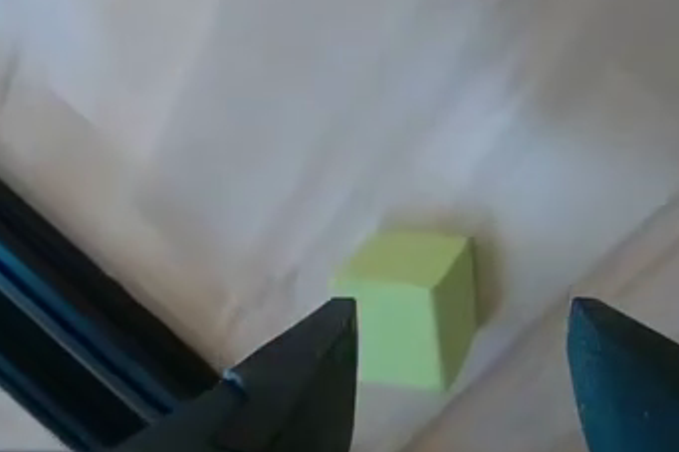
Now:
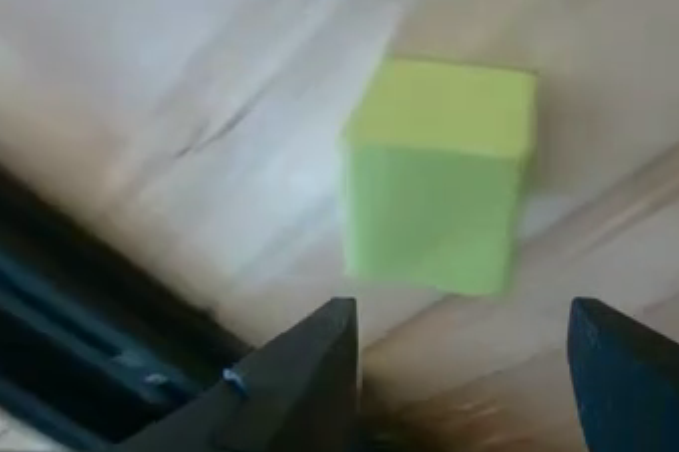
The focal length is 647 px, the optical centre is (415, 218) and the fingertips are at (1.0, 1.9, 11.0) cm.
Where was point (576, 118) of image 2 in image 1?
[501, 267]
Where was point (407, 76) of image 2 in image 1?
[389, 241]
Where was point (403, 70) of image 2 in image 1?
[388, 238]
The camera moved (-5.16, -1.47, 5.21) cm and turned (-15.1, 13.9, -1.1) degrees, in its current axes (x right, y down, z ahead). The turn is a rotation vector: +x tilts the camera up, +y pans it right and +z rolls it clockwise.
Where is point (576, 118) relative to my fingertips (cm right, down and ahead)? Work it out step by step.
Match in image 1: (501, 267)
Lens distortion: small
Without the rotation = (501, 267) rotated by (15.1, -13.9, 1.1) degrees = (343, 94)
Disparity in x = 343 − 576 = -233 px
Pixels from centre = 343 − 415 = -72 px
Depth = (focal length × move right − pixels from centre × move ahead) ÷ disparity = (647 × (-5.16) − (-72) × 5.21) ÷ (-233) = (-3338.52 − (-375.12)) ÷ (-233) = -2963.4 ÷ (-233) = 12.7 cm
Right of the camera = (x − centre x) × depth ÷ focal length = (576 − 415) × 12.7 ÷ 647 = 3.2 cm
Down from the camera = (y − centre y) × depth ÷ focal length = (118 − 218) × 12.7 ÷ 647 = -2.0 cm
Offset = (right, down, depth) − fingertips = (3.2, -2.0, 12.7) − (1.0, 1.9, 11.0) = (2.2, -3.9, 1.7) cm
Would the fingertips close on that exact spot? no
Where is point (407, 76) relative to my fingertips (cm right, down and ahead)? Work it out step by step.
Match in image 1: (389, 241)
Lens distortion: small
Without the rotation = (389, 241) rotated by (15.1, -13.9, 1.1) degrees = (224, 62)
Disparity in x = 224 − 407 = -183 px
Pixels from centre = 224 − 415 = -191 px
Depth = (focal length × move right − pixels from centre × move ahead) ÷ disparity = (647 × (-5.16) − (-191) × 5.21) ÷ (-183) = (-3338.52 − (-995.11)) ÷ (-183) = -2343.41 ÷ (-183) = 12.8 cm
Right of the camera = (x − centre x) × depth ÷ focal length = (407 − 415) × 12.8 ÷ 647 = -0.2 cm
Down from the camera = (y − centre y) × depth ÷ focal length = (76 − 218) × 12.8 ÷ 647 = -2.8 cm
Offset = (right, down, depth) − fingertips = (-0.2, -2.8, 12.8) − (1.0, 1.9, 11.0) = (-1.2, -4.7, 1.8) cm
Would the fingertips close on that exact spot? no
